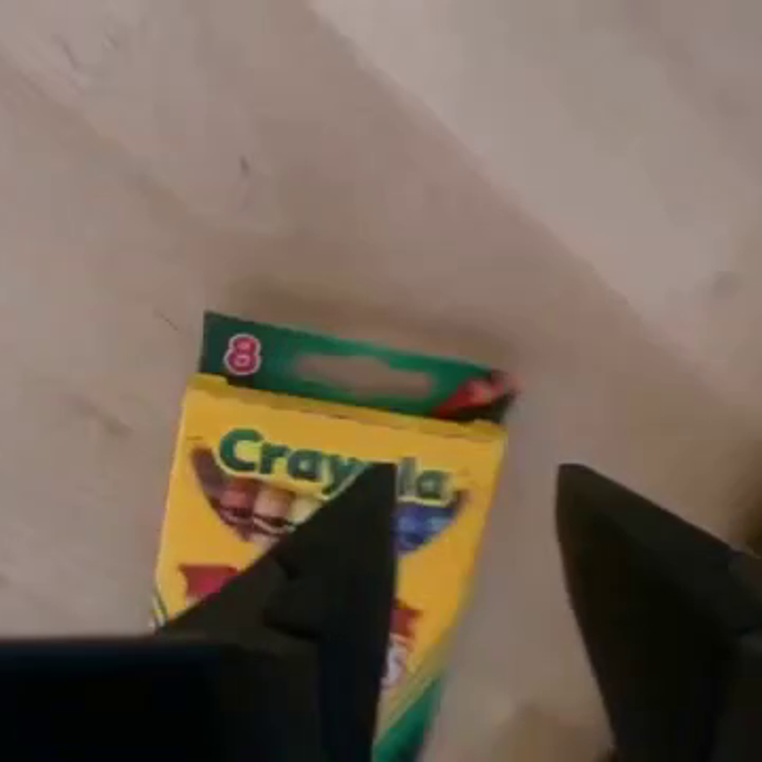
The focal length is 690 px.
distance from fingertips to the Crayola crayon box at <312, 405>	5 cm.
